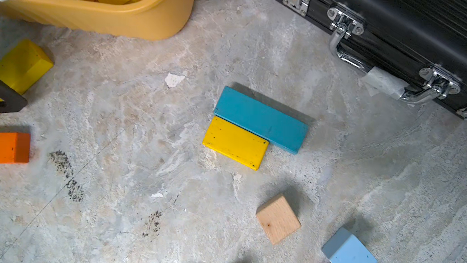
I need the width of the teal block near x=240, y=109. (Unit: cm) 2.9 cm
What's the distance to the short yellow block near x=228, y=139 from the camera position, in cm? 22.5 cm
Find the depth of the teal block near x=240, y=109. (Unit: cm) 22.8 cm
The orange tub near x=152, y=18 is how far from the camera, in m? 0.206 m
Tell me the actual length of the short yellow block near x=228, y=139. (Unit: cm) 5.9 cm
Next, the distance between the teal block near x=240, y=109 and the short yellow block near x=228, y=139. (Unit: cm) 3.0 cm
